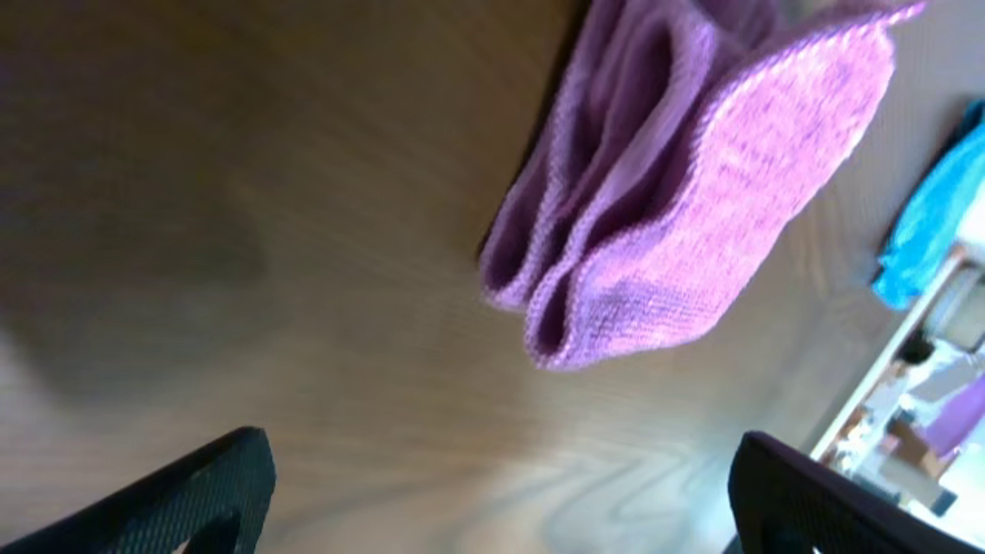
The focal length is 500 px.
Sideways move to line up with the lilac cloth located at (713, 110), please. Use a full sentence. The lateral shift required before the jaws line up with the lilac cloth located at (713, 110) is 5.2 centimetres to the right.
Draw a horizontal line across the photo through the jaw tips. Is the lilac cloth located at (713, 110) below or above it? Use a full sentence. In the photo, the lilac cloth located at (713, 110) is above the jaw tips.
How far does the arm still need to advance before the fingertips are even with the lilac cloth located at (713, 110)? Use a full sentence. Projected onto the approach axis, the distance from the fingertips to the lilac cloth located at (713, 110) comes to 5.1 centimetres.
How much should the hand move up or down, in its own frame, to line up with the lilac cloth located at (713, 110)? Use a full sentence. Viewed through the wrist-mounted camera, the lilac cloth located at (713, 110) is displaced vertically from the gripper's boresight by 5.6 centimetres up.
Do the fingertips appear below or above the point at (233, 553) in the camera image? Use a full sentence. The fingertips appear above the point at (233, 553) in the camera image.
